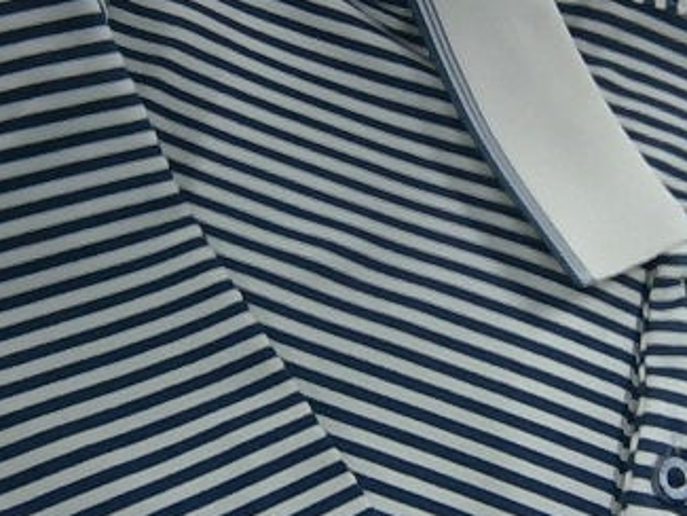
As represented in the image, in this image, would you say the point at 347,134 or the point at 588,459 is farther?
the point at 347,134

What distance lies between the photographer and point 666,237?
9.66 inches

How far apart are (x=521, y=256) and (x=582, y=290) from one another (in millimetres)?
17

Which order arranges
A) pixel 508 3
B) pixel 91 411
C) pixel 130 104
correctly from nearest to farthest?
pixel 91 411 → pixel 130 104 → pixel 508 3

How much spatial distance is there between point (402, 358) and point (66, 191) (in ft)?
0.28

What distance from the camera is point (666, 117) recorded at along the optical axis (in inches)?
10.46

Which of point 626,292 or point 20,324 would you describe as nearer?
point 20,324

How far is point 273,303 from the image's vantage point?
23.1 centimetres

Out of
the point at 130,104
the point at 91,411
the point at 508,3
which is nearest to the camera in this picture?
the point at 91,411

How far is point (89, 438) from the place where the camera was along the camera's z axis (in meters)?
0.21

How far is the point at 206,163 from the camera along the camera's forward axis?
0.24m

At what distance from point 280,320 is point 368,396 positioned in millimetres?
27

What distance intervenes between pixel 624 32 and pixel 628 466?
12.0 cm

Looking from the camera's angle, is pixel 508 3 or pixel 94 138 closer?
pixel 94 138

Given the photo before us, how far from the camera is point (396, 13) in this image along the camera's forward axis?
0.841ft

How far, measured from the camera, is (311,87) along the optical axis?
0.823 ft

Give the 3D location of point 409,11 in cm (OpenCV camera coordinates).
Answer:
(1.7, -6.3, 25.3)

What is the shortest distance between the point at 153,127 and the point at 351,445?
0.296 feet

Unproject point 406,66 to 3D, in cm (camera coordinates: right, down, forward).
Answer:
(1.6, -4.9, 25.2)

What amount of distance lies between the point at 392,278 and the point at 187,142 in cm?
6.0

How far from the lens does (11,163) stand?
224 mm

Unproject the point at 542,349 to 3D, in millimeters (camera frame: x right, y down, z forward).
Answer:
(48, 22, 235)

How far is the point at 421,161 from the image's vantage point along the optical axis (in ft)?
0.81
